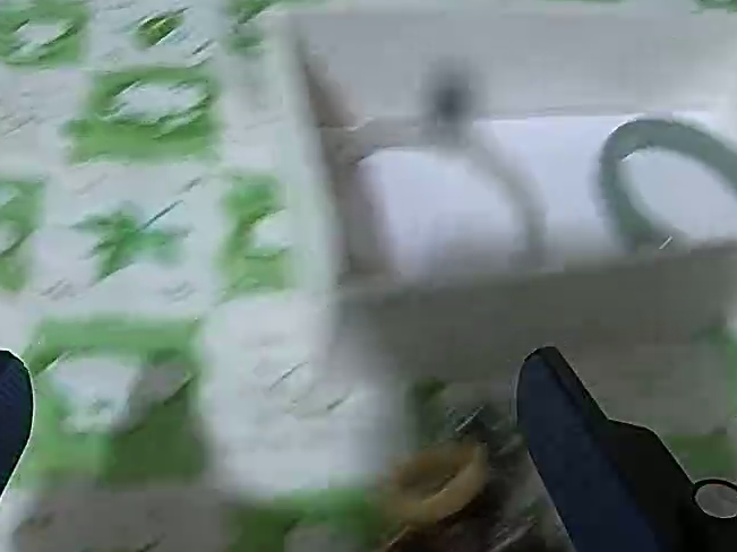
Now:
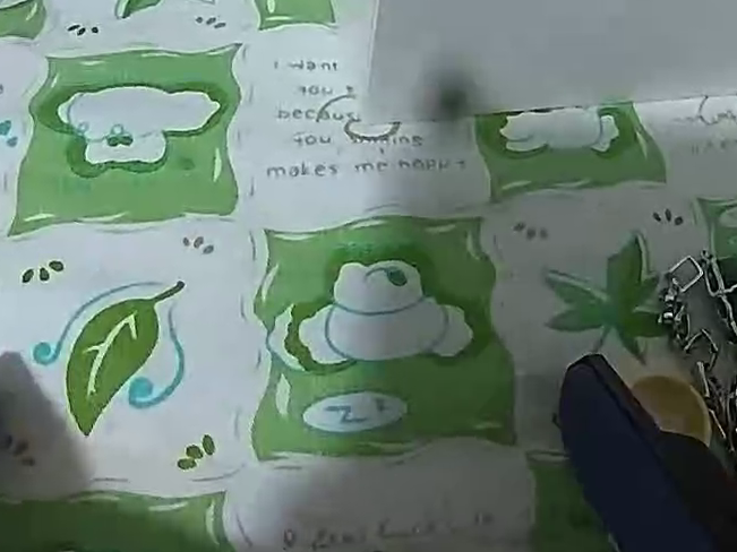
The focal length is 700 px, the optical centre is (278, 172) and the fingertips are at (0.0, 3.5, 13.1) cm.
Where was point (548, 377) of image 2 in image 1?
out of view
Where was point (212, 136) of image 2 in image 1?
[179, 408]
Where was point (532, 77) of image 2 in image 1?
[463, 360]
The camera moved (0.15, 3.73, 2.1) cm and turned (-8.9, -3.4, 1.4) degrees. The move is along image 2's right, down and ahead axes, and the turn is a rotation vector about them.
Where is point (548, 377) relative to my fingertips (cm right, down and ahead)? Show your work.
Match in image 1: out of view, so can't triangulate
Depth by eye ≈ 11.2 cm
Right of the camera ≈ 4.7 cm
Down from the camera ≈ 3.6 cm
From the fingertips = (right, down, depth) - fingertips = (4.7, 3.6, 11.2) - (0.0, 3.5, 13.1) = (4.7, 0.1, -1.9) cm
Is that point where the fingertips would close? maybe
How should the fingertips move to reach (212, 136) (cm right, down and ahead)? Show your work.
Match in image 1: (179, 408)
Lens distortion: small
Corrected for the turn = (179, 408) rotated by (8.9, 3.4, -1.4) degrees = (228, 293)
Shift in y = 293 - 136 = 157 px
Pixels from centre = 293 - 172 = 121 px
Depth = (focal length × move down - pixels from centre × move ahead) / shift = (700 × 3.73 - 121 × 2.1) / 157 = (2611 - 254.1) / 157 = 2356.9 / 157 = 15.0 cm
Right of the camera = (x - centre x) × depth / focal length = (212 - 278) × 15.0 / 700 = -1.4 cm
Down from the camera = (y - centre y) × depth / focal length = (136 - 172) × 15.0 / 700 = -0.8 cm
From the fingertips = (right, down, depth) - fingertips = (-1.4, -0.8, 15.0) - (0.0, 3.5, 13.1) = (-1.4, -4.3, 1.9) cm
Is that point where the fingertips would close? no
